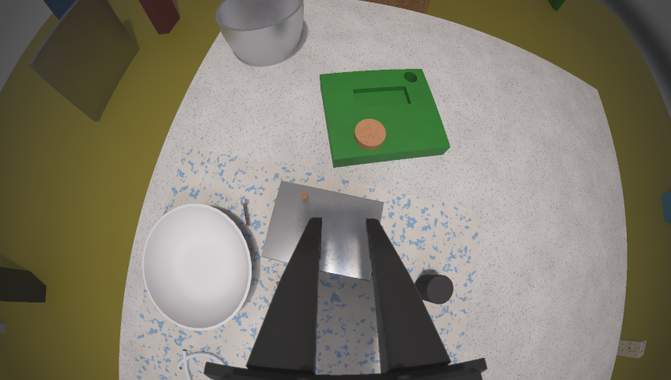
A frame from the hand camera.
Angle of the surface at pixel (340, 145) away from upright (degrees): 90
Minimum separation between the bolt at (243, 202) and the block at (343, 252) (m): 0.040
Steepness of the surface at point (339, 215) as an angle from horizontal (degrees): 0
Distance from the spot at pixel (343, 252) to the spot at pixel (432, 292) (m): 0.108
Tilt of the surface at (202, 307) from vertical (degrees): 51
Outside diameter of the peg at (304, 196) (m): 0.006
